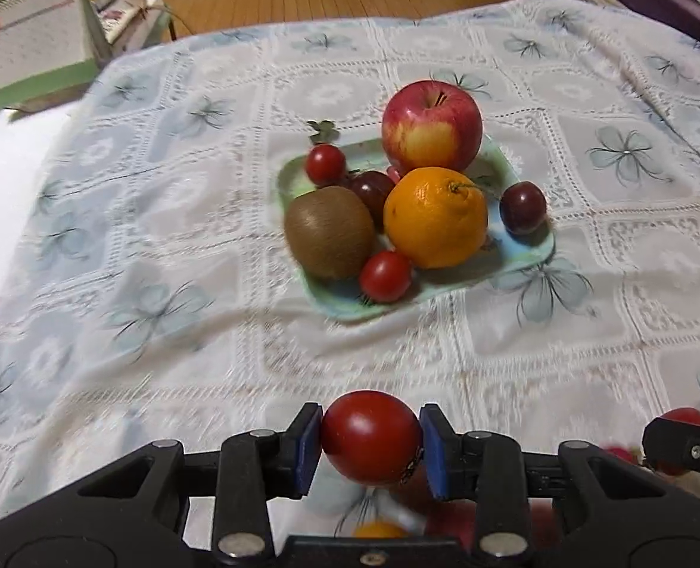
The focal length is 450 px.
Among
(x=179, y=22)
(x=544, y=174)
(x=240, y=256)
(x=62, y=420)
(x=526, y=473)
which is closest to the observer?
(x=526, y=473)

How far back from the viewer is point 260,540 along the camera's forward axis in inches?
2.38

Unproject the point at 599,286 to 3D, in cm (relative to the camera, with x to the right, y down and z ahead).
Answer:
(17.7, 0.0, 28.2)

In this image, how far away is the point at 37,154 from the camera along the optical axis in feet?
1.87

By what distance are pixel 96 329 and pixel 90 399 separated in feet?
0.16

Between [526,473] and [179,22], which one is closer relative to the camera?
[526,473]

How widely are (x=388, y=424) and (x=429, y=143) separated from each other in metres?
0.21

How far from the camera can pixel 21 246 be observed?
1.363 ft

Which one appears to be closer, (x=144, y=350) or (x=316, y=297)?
(x=144, y=350)

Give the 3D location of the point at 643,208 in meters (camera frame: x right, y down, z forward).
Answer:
(0.252, -0.070, 0.321)

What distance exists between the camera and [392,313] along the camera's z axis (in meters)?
0.28

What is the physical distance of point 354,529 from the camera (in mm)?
211

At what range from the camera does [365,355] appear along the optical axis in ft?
0.90

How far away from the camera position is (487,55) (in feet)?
1.57

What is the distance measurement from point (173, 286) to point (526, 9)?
707 mm

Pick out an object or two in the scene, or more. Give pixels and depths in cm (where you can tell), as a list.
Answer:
- cherry tomato [370,437]: 12.9 cm
- lace tablecloth [162,256]
- green plate [540,247]: 31.2 cm

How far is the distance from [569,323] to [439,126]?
6.32 inches

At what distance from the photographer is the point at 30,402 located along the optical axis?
27.5cm
